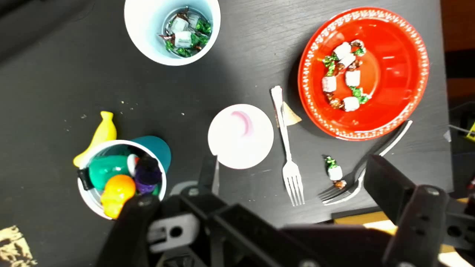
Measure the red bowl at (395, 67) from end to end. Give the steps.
Actual size ≈ 17.6 cm
Edge pixels: (319, 127), (405, 21)
Size in the image = sqrt((405 - 319)^2 + (127 - 21)^2) = 136 px
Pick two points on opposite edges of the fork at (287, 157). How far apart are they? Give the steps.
Actual size ≈ 19.9 cm
Edge pixels: (272, 87), (297, 204)
Size in the image = sqrt((297 - 272)^2 + (204 - 87)^2) = 120 px
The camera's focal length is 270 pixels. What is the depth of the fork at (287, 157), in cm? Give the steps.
Distance from the camera = focal length * actual size / size in the image = 270 * 19.9 / 120 = 44.8 cm
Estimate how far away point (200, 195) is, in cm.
11.4
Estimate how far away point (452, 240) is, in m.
0.115
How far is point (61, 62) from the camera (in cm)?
39.3
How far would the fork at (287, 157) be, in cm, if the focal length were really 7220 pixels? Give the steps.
Distance from the camera = focal length * actual size / size in the image = 7220 * 19.9 / 120 = 1197.3 cm
